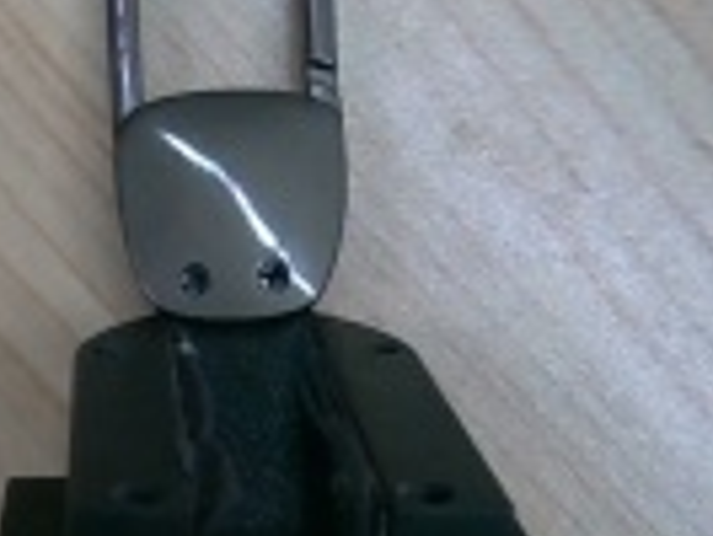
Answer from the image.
How far does the grey metal snap clasp at x=227, y=190 lie from the point of view of this shot?
Approx. 3.4 inches

distance from camera to pixel x=201, y=8?
Approx. 4.5 inches

Tell me the distance from the viewpoint to pixel x=431, y=308.
Approx. 4.5 inches

